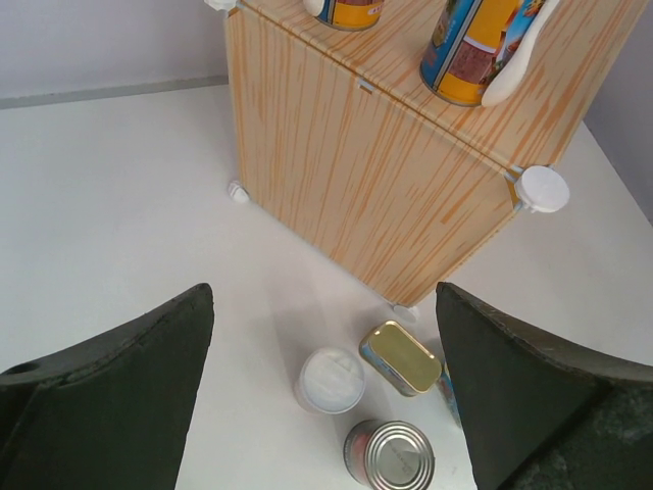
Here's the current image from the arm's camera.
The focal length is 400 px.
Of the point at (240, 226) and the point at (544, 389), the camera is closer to the point at (544, 389).
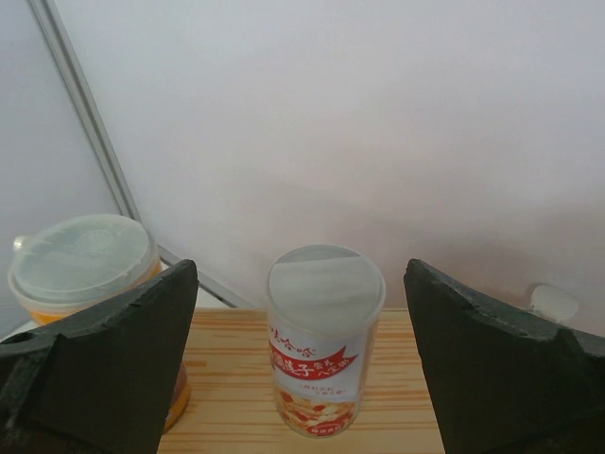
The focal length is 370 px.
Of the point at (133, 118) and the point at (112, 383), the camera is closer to the point at (112, 383).
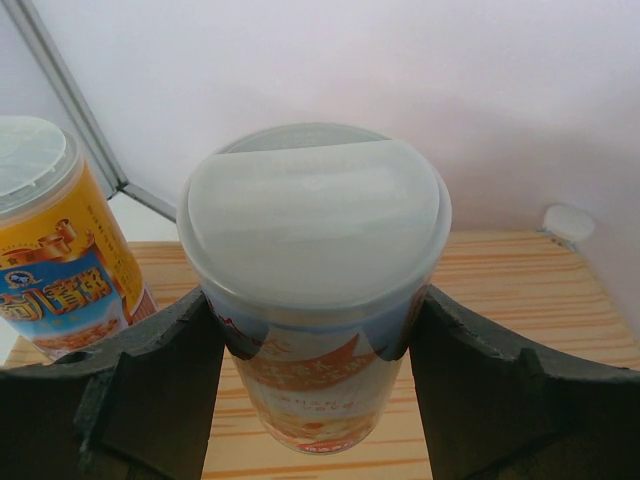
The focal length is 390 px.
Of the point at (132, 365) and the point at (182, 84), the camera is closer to the point at (132, 365).
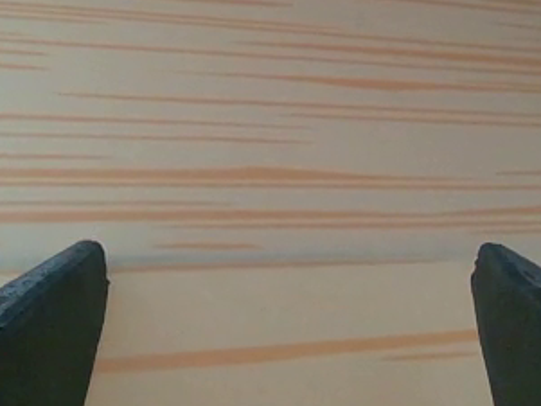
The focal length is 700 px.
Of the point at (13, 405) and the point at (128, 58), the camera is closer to the point at (13, 405).
